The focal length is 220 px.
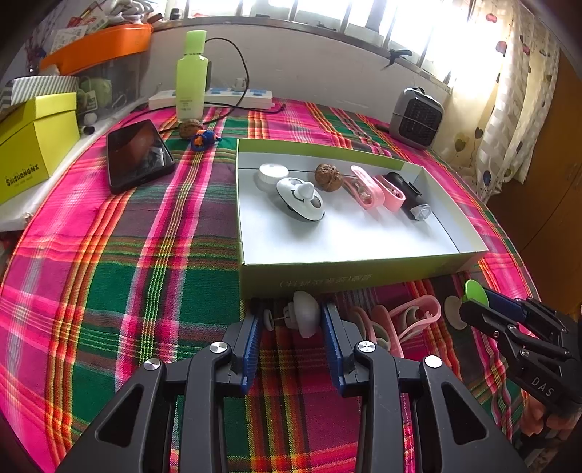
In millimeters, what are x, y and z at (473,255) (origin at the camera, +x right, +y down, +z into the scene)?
(174, 8, 161)

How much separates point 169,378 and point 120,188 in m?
0.19

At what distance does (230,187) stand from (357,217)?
0.12m

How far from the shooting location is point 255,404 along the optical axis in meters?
0.09

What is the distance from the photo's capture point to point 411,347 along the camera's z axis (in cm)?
12.8

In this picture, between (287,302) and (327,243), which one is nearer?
(287,302)

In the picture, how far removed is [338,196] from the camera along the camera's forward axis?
21.4cm

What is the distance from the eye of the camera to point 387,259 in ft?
0.41

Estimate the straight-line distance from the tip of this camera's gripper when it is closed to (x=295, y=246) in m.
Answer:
0.05

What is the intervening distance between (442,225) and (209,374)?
11.04 inches

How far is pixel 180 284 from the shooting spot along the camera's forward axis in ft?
0.42

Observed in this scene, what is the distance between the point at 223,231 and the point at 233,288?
0.05 m

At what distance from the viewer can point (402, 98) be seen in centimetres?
35.4

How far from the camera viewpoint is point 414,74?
462 mm

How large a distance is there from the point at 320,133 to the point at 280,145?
0.15 metres

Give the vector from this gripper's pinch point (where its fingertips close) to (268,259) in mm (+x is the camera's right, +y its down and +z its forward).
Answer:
(-15, -26, 21)

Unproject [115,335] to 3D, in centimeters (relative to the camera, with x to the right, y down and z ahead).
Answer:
(-10.5, 5.3, 9.6)

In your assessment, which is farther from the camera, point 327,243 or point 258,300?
point 327,243

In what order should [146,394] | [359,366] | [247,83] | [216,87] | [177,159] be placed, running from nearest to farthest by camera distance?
[146,394] < [359,366] < [177,159] < [247,83] < [216,87]

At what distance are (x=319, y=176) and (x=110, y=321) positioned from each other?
207 millimetres

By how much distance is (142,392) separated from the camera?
2.02 inches

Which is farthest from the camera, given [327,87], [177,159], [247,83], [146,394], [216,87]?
[327,87]

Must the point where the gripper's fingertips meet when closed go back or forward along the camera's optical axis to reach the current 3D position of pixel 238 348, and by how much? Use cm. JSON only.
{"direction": "back", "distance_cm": 5.4}

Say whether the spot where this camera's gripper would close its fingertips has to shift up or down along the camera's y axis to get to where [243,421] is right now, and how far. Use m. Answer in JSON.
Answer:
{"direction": "down", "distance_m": 0.054}

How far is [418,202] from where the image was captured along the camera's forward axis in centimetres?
21.2

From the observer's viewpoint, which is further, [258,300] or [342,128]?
[342,128]

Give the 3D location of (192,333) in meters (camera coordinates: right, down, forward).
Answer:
(-0.056, 0.049, 0.111)
